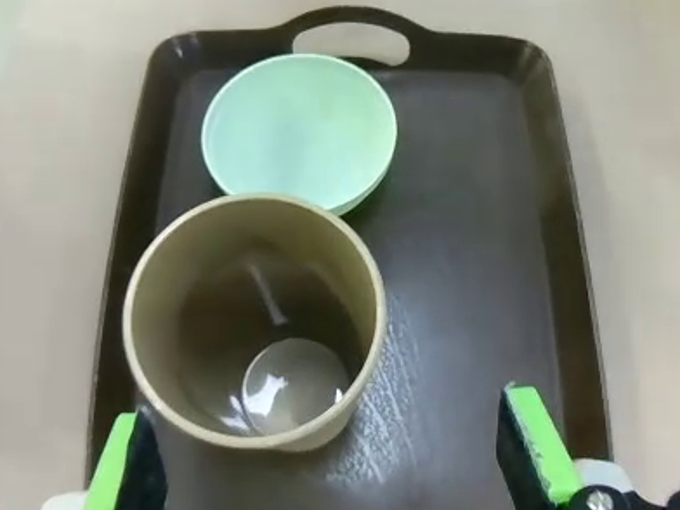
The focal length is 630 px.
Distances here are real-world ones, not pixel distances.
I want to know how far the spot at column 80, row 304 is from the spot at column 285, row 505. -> Somewhere around 17.9 centimetres.
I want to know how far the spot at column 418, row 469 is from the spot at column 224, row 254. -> Somewhere around 17.5 centimetres.
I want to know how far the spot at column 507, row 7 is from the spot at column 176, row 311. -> Somewhere around 37.8 centimetres.
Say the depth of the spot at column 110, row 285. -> Close to 35.6 centimetres.
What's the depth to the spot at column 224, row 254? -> Maybe 24.8 centimetres.
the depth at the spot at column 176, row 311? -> Around 24.6 centimetres.
